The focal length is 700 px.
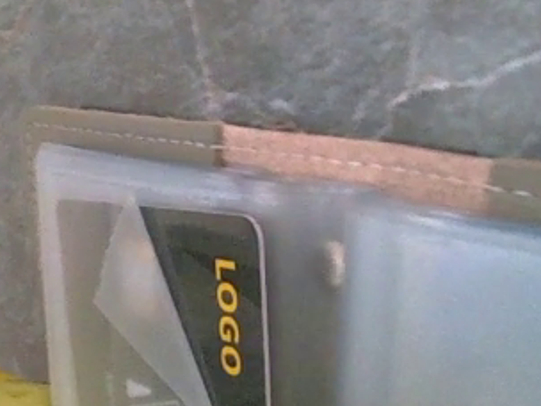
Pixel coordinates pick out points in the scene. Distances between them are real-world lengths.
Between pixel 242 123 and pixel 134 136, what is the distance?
1.13 inches

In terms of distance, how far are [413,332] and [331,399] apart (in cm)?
1.5

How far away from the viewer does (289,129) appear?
98 mm

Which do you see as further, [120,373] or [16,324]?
[16,324]

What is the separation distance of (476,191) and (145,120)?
64mm

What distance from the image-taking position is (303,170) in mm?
97

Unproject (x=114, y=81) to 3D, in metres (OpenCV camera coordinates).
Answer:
(-0.028, -0.022, 0.128)

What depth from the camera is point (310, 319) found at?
8.7 cm

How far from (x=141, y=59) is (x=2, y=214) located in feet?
0.231

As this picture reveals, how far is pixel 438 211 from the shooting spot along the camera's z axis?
8.1 centimetres

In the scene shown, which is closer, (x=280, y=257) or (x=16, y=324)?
(x=280, y=257)

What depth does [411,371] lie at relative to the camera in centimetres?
7.9

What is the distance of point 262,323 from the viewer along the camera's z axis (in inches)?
3.40

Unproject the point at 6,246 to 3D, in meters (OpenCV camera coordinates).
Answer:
(-0.065, 0.011, 0.171)

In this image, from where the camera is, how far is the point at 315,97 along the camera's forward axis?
0.309 feet

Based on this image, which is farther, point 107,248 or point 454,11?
point 107,248

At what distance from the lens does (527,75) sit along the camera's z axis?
0.073 m

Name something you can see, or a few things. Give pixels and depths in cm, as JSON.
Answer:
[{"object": "dark credit card", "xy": [210, 344], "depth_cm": 9.3}]
